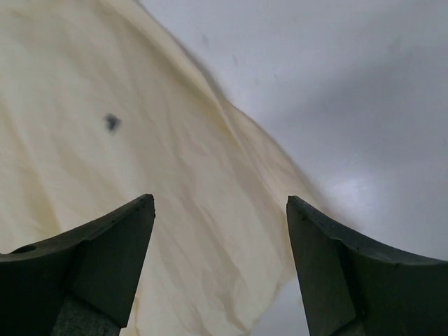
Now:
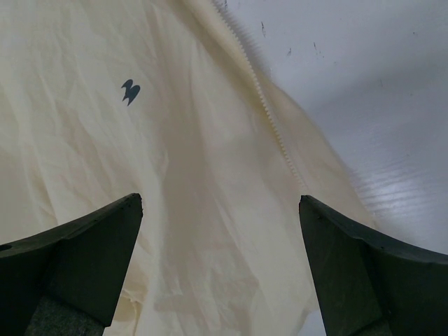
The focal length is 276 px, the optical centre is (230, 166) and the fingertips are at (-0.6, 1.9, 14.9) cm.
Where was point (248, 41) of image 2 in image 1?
[212, 76]
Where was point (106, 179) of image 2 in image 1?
[97, 195]
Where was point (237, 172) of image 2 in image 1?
[214, 181]
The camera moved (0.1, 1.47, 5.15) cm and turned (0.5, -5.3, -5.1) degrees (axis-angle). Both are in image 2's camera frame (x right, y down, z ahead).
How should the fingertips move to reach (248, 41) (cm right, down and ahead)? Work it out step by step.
Same point in image 1: (212, 76)
Lens distortion: small
Corrected for the turn = (212, 76) rotated by (-0.5, 5.3, 5.1) degrees = (245, 79)
Parallax in y = 79 − 41 = 38 px
Pixels from centre = 79 − 166 = -87 px
Depth = (focal length × move down − pixels from centre × move ahead) / parallax = (276 × 1.47 − (-87) × 5.15) / 38 = (405.72 − (-448.05)) / 38 = 853.77 / 38 = 22.5 cm
Right of the camera = (x − centre x) × depth / focal length = (248 − 230) × 22.5 / 276 = 1.5 cm
Down from the camera = (y − centre y) × depth / focal length = (41 − 166) × 22.5 / 276 = -10.2 cm
From the fingertips = (right, down, depth) − fingertips = (1.5, -10.2, 22.5) − (-0.6, 1.9, 14.9) = (2.1, -12.1, 7.6) cm
Would closing now pinch that exact spot? no
